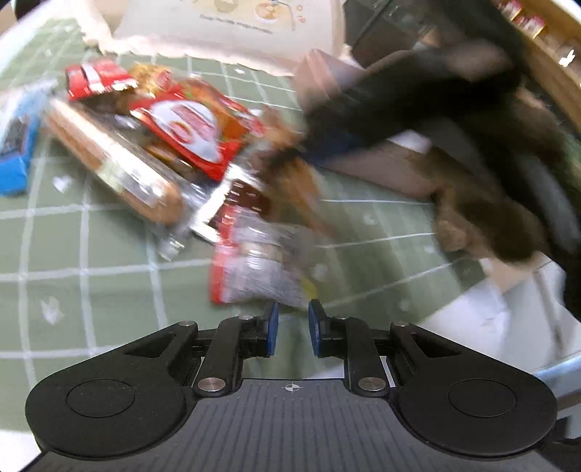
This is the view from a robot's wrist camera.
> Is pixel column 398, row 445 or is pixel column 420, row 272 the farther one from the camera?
Pixel column 420, row 272
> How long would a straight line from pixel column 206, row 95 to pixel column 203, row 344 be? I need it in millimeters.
231 mm
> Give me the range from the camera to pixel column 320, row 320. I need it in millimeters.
111 mm
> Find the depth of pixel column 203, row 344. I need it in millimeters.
86 mm
